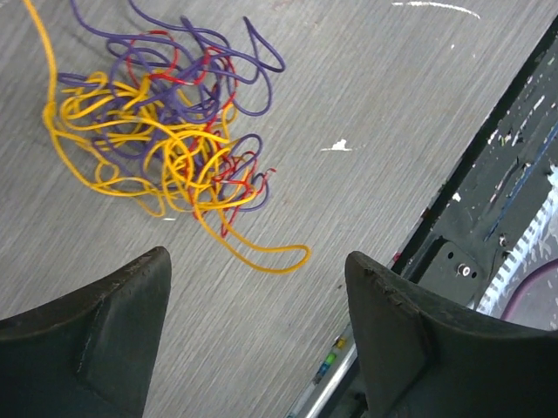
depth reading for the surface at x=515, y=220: 14 in.
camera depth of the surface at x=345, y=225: 11 in.
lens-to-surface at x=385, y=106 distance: 10 in.
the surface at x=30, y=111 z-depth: 7 in.
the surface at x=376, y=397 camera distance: 4 in.
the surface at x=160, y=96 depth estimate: 7 in.
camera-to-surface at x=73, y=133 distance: 7 in.
